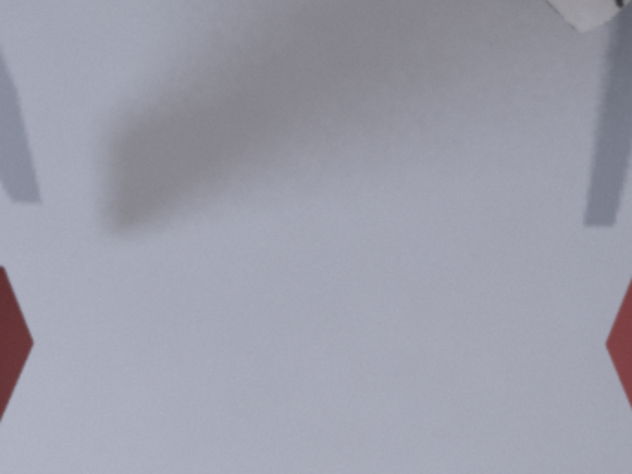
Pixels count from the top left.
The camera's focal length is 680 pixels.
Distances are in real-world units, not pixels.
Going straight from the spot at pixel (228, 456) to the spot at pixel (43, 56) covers one hundred two millimetres.
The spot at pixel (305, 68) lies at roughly one hundred twenty-four millimetres from the camera.
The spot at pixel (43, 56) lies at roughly one hundred twenty-five millimetres from the camera.
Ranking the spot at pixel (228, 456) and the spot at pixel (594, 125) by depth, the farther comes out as the spot at pixel (228, 456).
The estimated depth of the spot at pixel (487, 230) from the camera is one hundred thirty-eight millimetres.
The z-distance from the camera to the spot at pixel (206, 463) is one hundred seventy-two millimetres.
